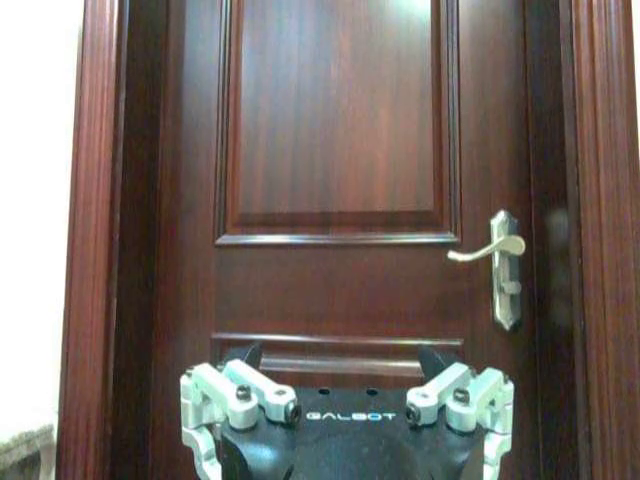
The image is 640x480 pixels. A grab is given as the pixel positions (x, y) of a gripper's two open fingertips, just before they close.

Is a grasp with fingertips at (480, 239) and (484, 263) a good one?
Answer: Yes

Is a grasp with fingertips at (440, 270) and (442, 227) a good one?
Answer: No

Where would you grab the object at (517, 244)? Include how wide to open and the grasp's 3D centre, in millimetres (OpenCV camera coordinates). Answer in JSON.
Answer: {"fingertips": [[479, 239], [481, 266]], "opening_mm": 33, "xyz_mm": [250, 12, 526]}

